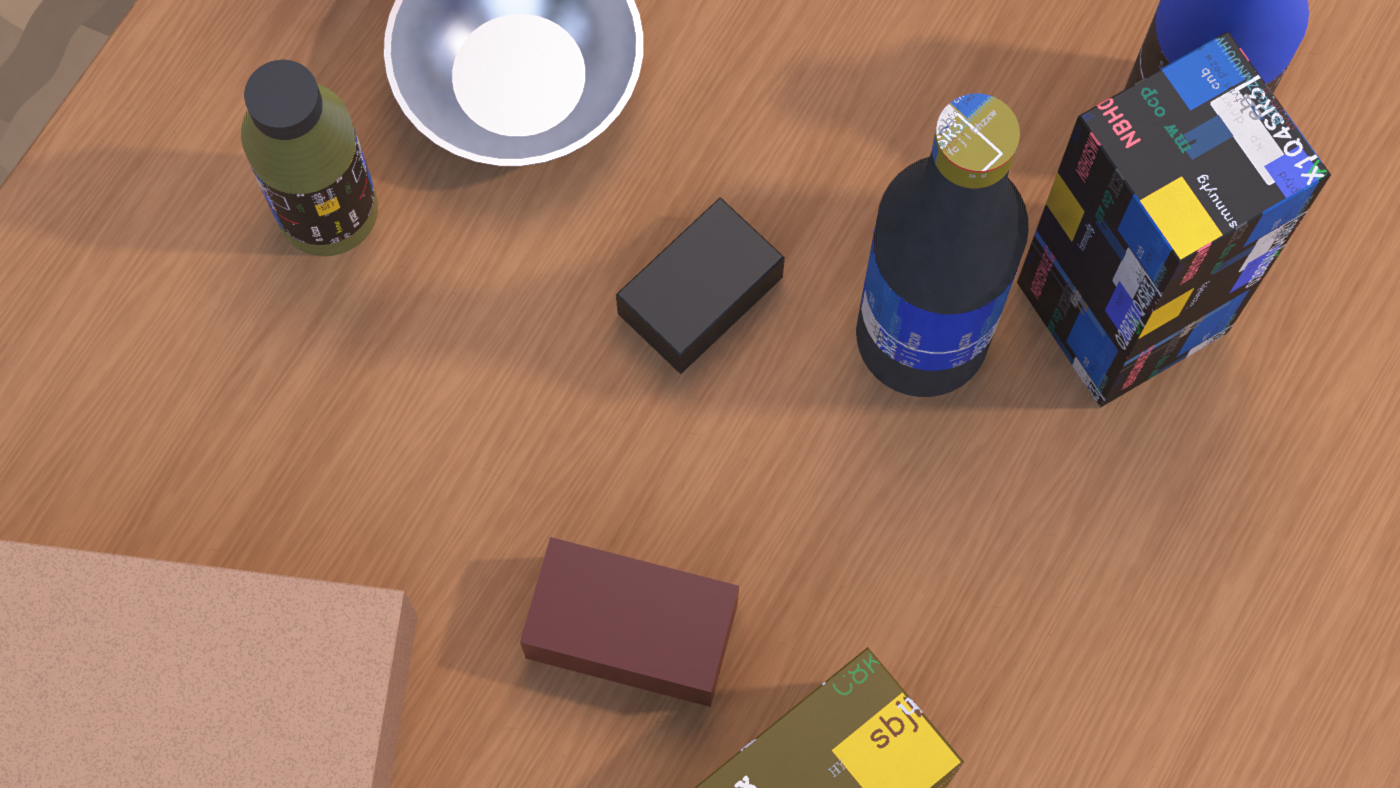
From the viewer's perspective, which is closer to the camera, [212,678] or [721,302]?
[212,678]

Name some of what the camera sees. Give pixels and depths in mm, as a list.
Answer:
- bowl (513,73): 1142 mm
- block (630,621): 1034 mm

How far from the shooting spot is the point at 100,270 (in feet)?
3.668

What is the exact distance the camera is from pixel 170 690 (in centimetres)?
101.0

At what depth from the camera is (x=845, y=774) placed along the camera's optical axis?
98.0 cm

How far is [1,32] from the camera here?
211.1 centimetres

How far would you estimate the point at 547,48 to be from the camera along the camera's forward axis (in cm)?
114.5

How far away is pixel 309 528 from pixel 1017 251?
33.7 centimetres

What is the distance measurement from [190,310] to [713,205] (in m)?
0.240

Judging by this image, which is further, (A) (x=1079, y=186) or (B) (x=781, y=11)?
(B) (x=781, y=11)

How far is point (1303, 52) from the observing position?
3.770ft

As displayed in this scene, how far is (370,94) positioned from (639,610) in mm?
283

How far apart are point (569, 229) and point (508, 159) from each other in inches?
1.91

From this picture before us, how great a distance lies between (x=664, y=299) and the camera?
42.67 inches

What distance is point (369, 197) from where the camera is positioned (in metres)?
1.100

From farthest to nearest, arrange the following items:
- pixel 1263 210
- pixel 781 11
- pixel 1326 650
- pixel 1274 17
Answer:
pixel 781 11, pixel 1326 650, pixel 1274 17, pixel 1263 210

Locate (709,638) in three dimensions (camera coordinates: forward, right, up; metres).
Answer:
(1.032, 0.004, -0.102)

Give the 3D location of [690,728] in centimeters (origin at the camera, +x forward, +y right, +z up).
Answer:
(105.8, -0.4, -14.3)
